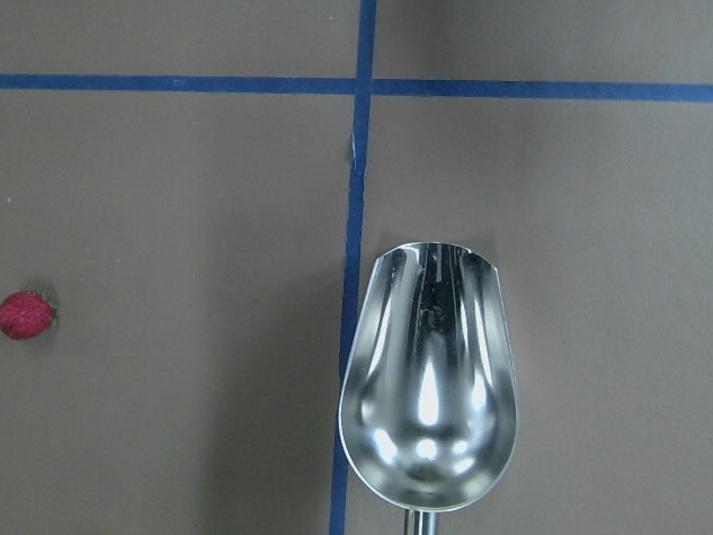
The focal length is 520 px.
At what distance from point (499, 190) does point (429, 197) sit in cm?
4.2

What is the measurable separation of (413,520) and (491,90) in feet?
0.871

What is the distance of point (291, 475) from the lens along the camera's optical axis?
0.338m

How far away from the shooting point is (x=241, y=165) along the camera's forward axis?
0.334 metres

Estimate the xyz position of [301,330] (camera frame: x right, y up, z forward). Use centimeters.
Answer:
(-3.5, -4.0, 33.3)

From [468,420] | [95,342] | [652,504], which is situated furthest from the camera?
[95,342]

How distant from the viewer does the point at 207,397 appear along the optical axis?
0.343 metres

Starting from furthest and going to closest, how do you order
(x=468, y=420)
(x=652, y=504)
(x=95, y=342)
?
(x=95, y=342) → (x=652, y=504) → (x=468, y=420)

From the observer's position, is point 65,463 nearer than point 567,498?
No

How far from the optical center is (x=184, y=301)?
0.343 meters

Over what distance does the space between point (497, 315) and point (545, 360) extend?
0.046 meters

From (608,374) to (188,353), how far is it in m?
0.263

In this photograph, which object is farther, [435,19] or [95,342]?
[95,342]

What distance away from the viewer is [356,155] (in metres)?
0.324

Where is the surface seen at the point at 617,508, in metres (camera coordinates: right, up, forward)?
(0.157, -0.145, 0.312)

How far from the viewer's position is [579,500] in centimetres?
31.4

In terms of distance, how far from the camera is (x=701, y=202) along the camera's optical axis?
29.9 cm

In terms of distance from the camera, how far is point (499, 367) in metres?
0.293

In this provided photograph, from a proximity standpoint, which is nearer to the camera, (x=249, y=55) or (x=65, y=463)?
(x=249, y=55)

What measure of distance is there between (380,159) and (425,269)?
76mm

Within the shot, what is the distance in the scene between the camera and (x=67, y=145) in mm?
350

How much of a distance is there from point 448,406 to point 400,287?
7.1 cm

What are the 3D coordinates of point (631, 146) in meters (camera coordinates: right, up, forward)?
(0.160, 0.070, 0.303)
